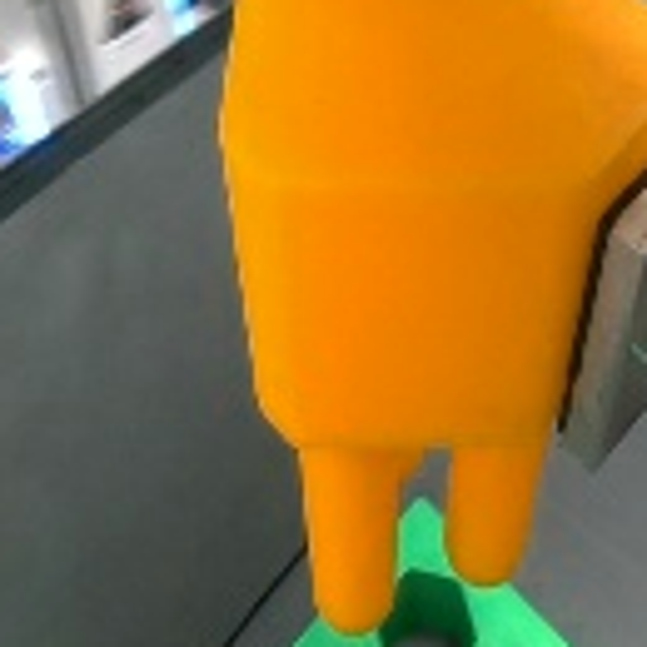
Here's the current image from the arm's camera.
Question: Which is at a greater distance from the camera, the spot at pixel (37, 564) or the spot at pixel (629, 17)?
Answer: spot at pixel (37, 564)

Question: Can you tell how far the spot at pixel (131, 116) is from the camera? Measure in millimetres. Digits only.
Answer: 448

Question: Say the depth of the spot at pixel (306, 141). Measure in millimetres. Digits only.
Answer: 99

Question: Distance of the spot at pixel (281, 340) from the lens? Measure in millimetres. Digits only.
Answer: 112

Question: Please report the distance between the lens and the spot at pixel (390, 345). Measure in millimetres. Digits only.
Answer: 111

Question: Camera distance of the spot at pixel (554, 77)? Measure in millimetres. Digits only.
Answer: 106

